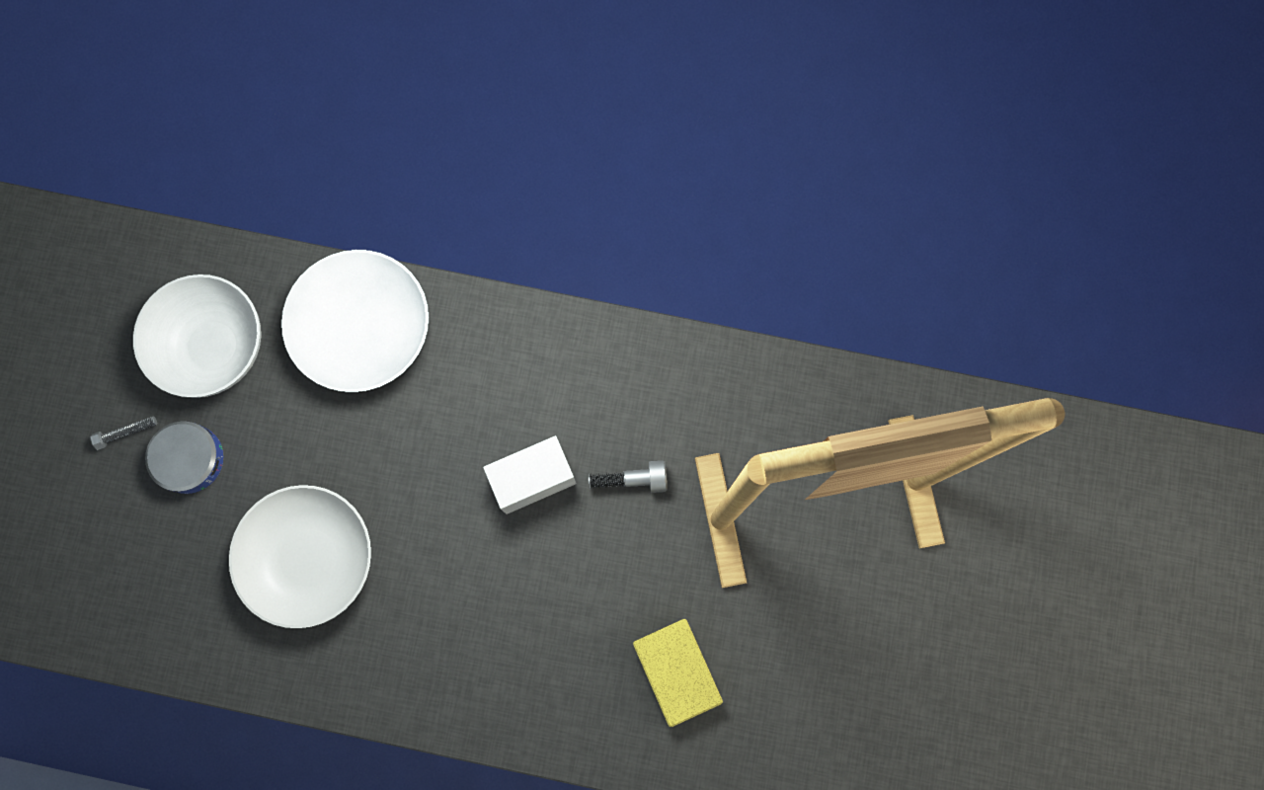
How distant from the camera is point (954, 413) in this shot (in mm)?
954

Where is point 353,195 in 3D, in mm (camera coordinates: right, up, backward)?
(-535, 383, -2234)

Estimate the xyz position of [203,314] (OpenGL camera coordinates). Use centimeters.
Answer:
(-53.7, 10.1, -146.4)

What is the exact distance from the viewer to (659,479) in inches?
54.80

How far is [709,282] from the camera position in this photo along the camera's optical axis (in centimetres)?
220.0

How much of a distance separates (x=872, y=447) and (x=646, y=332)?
0.56 meters

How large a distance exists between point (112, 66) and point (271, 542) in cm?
133.7

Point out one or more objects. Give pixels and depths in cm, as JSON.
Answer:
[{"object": "can", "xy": [184, 457], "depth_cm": 140.0}]

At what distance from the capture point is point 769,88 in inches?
89.63

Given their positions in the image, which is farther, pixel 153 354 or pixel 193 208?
pixel 193 208

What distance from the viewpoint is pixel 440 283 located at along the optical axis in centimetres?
147.8

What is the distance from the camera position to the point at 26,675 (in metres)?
2.06

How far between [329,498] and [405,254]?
0.91 m

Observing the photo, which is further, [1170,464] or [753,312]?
[753,312]

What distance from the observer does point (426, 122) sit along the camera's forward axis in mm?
2263

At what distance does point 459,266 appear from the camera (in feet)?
7.24

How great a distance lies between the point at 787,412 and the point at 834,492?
34.4 centimetres
